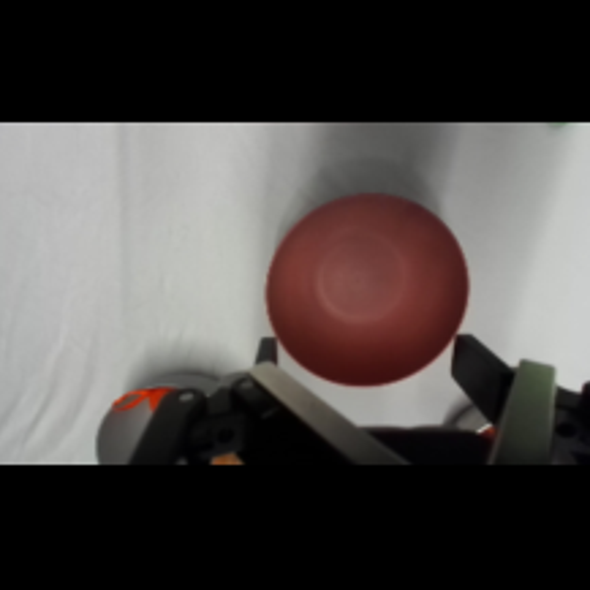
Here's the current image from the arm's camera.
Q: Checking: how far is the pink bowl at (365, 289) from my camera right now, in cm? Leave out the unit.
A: 34
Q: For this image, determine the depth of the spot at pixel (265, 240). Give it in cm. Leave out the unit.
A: 34
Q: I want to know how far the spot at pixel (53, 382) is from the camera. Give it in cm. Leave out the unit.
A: 40
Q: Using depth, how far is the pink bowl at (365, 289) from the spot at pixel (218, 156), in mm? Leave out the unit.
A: 196
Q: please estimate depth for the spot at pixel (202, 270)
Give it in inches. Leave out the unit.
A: 14
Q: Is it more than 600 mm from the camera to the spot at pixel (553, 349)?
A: no
